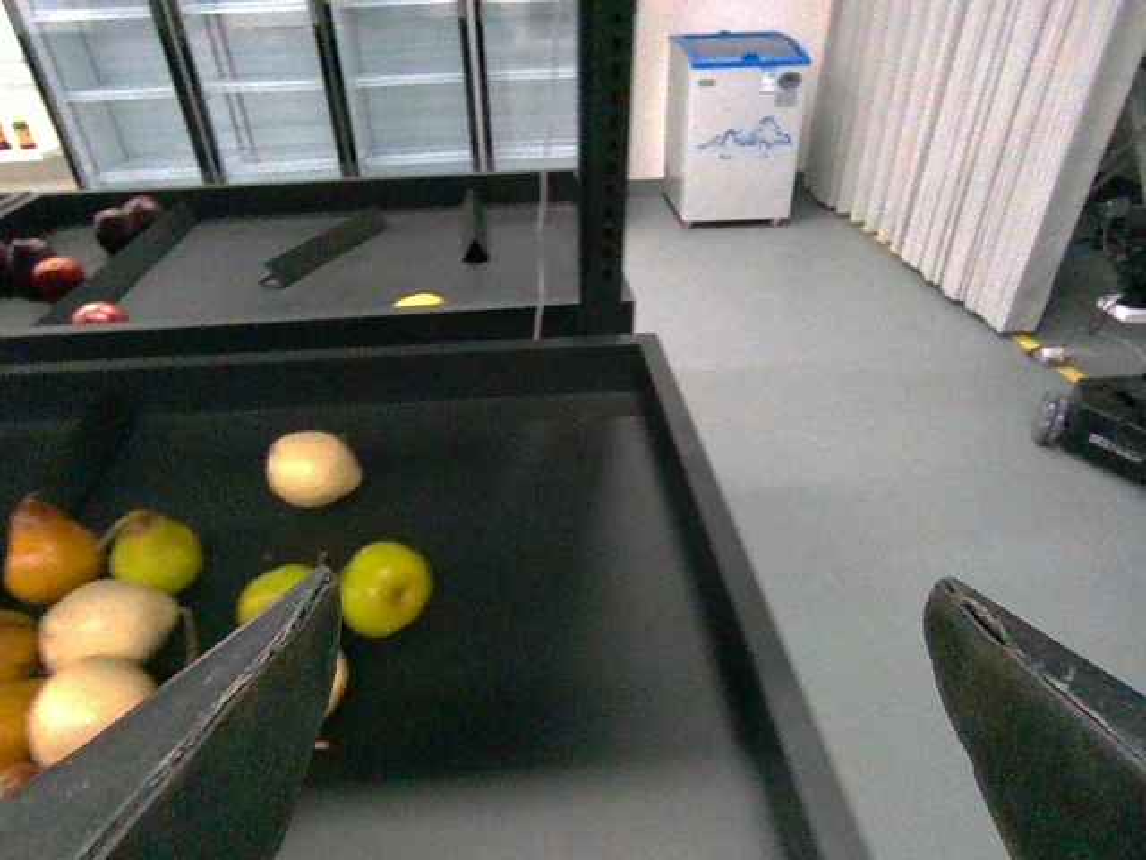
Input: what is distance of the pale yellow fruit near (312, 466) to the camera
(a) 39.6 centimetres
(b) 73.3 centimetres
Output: (b) 73.3 centimetres
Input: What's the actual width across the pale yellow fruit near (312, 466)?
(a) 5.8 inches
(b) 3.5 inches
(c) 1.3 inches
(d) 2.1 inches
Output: (b) 3.5 inches
